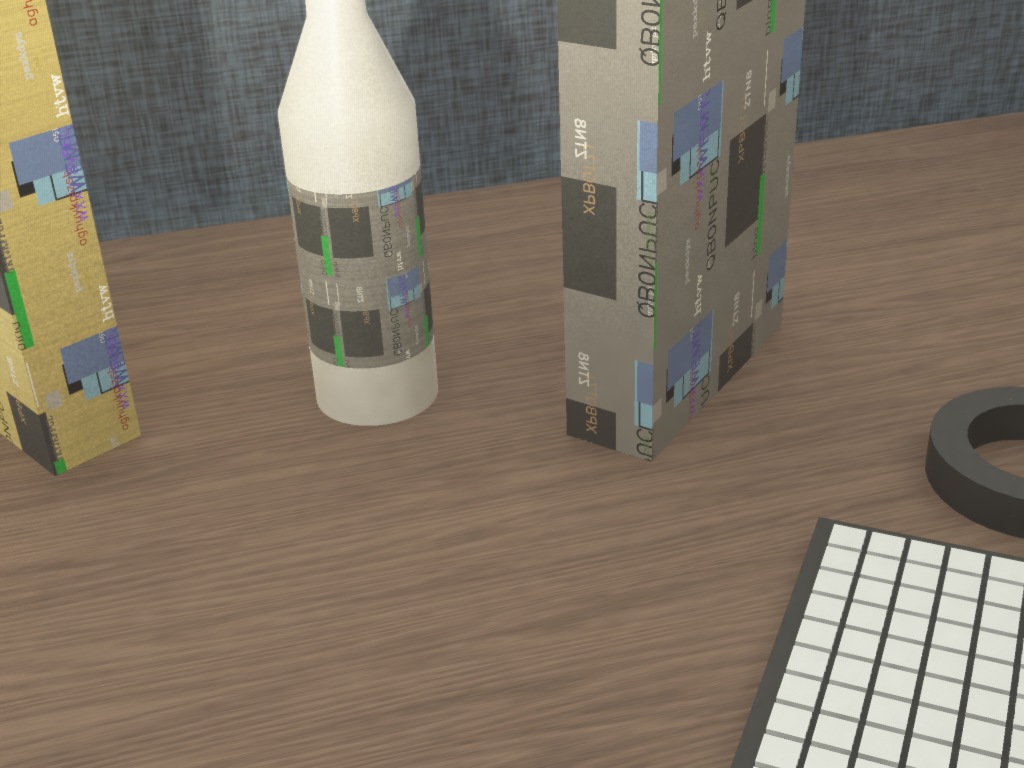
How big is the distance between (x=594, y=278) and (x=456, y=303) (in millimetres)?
231

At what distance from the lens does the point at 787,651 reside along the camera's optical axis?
59.7 cm

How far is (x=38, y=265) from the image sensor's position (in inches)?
27.96

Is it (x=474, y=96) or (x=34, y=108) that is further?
(x=474, y=96)

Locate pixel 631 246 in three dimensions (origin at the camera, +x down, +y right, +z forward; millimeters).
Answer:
(-72, 62, 691)

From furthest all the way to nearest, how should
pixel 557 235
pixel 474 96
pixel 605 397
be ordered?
pixel 474 96, pixel 557 235, pixel 605 397

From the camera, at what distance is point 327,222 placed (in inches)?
28.78

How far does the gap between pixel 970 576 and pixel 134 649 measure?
0.401 meters

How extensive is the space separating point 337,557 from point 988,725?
1.067 ft

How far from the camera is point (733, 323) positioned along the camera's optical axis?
80.5 centimetres

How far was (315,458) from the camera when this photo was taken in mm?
770

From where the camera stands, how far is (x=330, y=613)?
25.69 inches

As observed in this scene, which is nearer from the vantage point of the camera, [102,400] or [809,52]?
[102,400]

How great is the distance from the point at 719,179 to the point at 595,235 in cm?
8.4

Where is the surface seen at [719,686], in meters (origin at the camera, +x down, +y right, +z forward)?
(0.137, 0.094, 0.599)

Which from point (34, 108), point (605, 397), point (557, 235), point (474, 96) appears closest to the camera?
point (34, 108)

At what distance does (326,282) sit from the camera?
2.469ft

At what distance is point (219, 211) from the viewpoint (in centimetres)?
110.8

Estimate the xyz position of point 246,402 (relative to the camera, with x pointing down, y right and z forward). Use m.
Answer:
(0.012, -0.166, 0.826)

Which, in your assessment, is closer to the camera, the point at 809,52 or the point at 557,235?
the point at 557,235

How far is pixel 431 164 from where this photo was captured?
3.728 ft

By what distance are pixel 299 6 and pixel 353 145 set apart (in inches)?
15.15

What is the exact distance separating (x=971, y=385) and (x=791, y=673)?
0.304m
